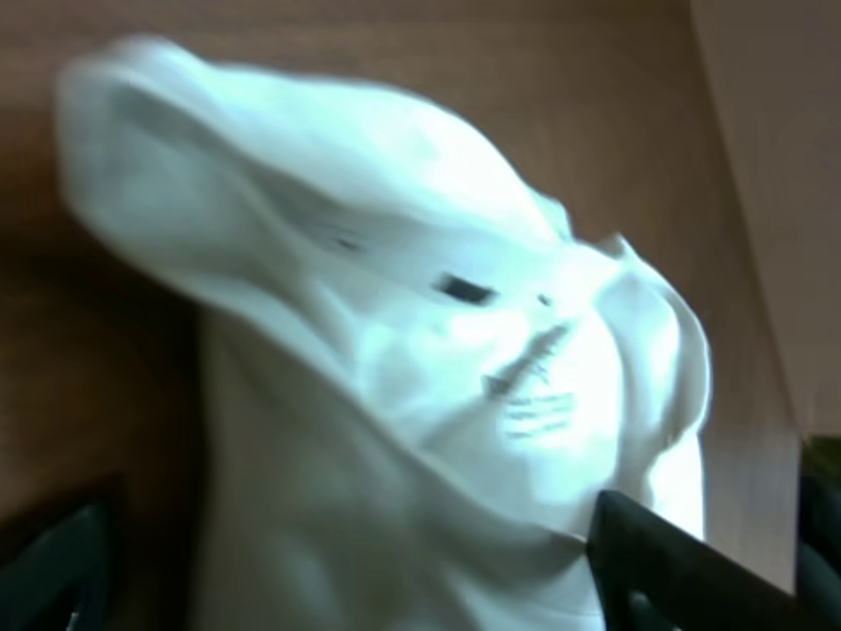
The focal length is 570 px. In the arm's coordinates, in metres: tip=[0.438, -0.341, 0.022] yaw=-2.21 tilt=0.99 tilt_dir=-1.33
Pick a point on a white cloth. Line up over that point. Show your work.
White cloth: pixel (456, 360)
Spot straight below the gripper: (337, 516)
Offset right in the image ≈ 0.020 m
Offset up in the image ≈ 0.029 m
Image right, in the arm's axes = (cos(yaw), sin(yaw)) = (cos(-2.21), sin(-2.21)) = (-0.597, -0.803)
Image up, in the arm's axes = (-sin(yaw), cos(yaw)) = (0.803, -0.597)
Move = offset right · image right + offset up · image up = 0.020 · (-0.597, -0.803) + 0.029 · (0.803, -0.597) = (0.011, -0.033) m
Goal = tip + move = (0.438, -0.341) + (0.011, -0.033) = (0.449, -0.374) m
Distance to move = √(0.011² + (-0.033)²) = 0.035 m
Lined up already (within 0.02 m)? 0.035 ≥ 0.02, so no
